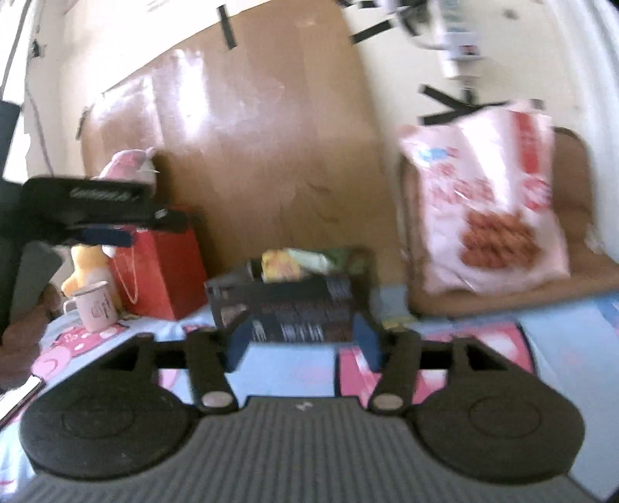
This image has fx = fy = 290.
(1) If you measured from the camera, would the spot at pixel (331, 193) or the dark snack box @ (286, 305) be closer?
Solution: The dark snack box @ (286, 305).
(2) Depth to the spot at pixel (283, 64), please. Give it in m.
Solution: 0.416 m.
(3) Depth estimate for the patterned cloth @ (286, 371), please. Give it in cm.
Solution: 28.5 cm.
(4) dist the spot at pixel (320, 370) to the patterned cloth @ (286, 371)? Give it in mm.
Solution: 37 mm.
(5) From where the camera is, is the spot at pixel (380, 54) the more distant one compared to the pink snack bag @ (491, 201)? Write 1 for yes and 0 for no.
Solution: 1
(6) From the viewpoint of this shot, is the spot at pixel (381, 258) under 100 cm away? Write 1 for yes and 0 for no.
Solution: 1
